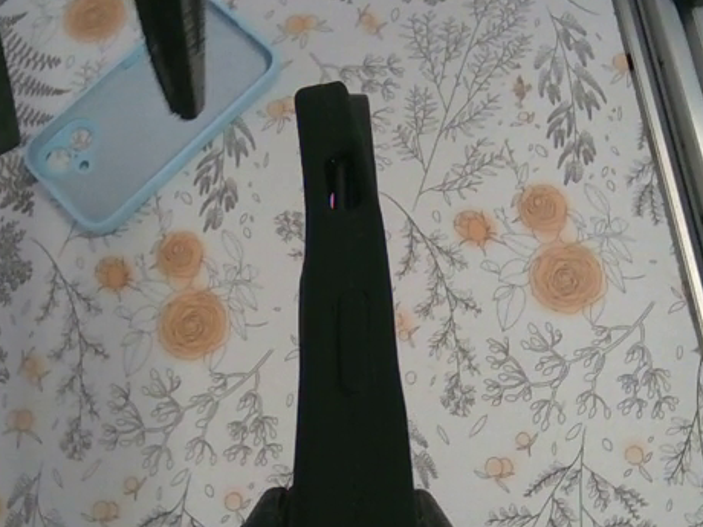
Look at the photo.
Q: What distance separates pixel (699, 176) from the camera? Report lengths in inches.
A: 14.6 inches.
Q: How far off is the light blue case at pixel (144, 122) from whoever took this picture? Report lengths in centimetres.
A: 39.6 centimetres or so.
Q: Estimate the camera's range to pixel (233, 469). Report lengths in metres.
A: I'd say 0.338 metres.
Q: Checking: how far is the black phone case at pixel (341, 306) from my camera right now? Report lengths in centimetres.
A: Its depth is about 8.8 centimetres.
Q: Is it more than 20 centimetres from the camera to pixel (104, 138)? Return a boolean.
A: true
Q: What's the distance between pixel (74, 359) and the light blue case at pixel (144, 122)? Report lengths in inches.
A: About 5.7 inches, straight-line.
